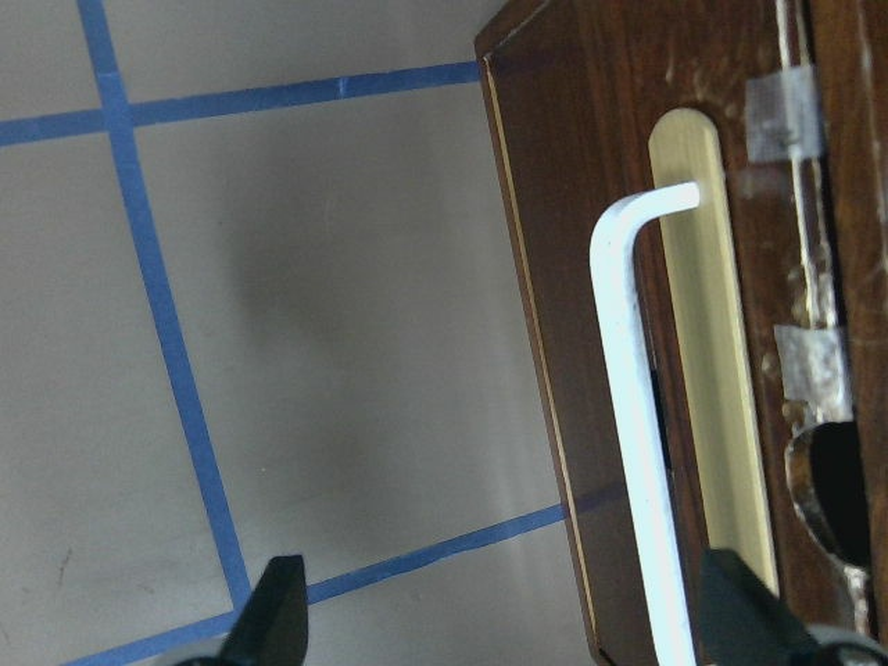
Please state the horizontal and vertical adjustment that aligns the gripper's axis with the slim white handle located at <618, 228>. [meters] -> 0.035m right; 0.085m up.
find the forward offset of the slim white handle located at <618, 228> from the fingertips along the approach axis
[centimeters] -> 2.9cm.
